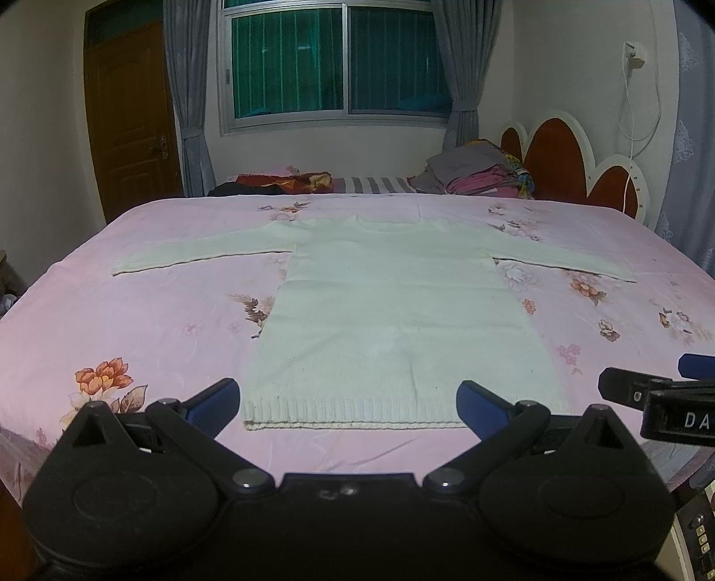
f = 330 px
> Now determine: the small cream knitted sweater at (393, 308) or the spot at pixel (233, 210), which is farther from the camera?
the spot at pixel (233, 210)
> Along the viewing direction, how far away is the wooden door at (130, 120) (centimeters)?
about 175 cm
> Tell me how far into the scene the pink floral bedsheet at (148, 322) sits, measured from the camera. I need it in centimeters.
about 42 cm
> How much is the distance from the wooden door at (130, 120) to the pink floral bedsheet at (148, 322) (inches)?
about 91 in
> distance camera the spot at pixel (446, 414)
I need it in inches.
about 11 in
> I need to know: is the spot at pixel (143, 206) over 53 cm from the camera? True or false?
true
